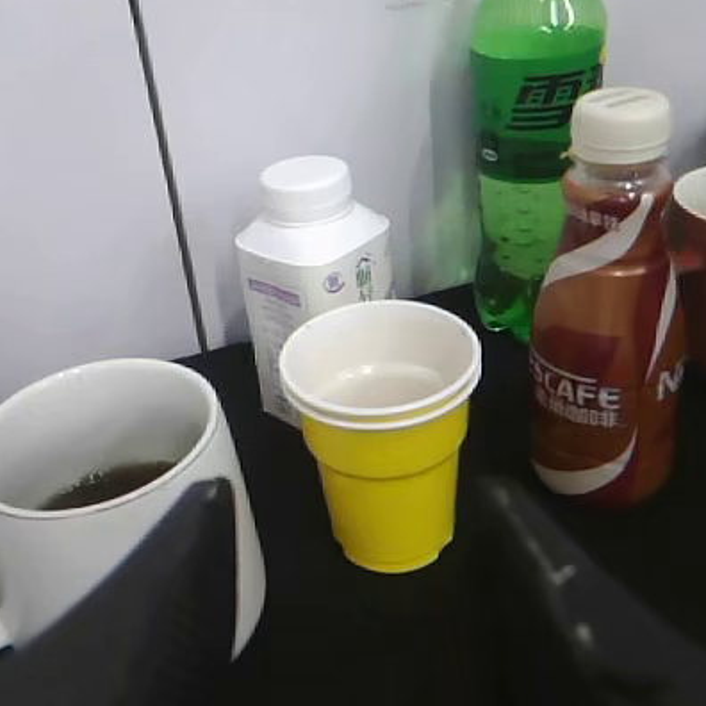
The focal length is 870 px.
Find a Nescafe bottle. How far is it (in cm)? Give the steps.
Pixel: (607, 344)
Endpoints: (607, 90), (607, 503)
Size in the image = 503 - 90 = 413 px
Real size ≈ 15.2 cm
Distance = focal length · real size / size in the image = 870 · 15.2 / 413 = 32.0 cm
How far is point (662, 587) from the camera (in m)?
0.304
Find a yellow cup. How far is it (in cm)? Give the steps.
Pixel: (377, 373)
Endpoints: (360, 305), (443, 548)
Size in the image = √((443 - 360)² + (548 - 305)²) = 257 px
Real size ≈ 9.5 cm
Distance = focal length · real size / size in the image = 870 · 9.5 / 257 = 32.2 cm
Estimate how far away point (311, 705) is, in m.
0.277
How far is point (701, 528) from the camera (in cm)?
32.6
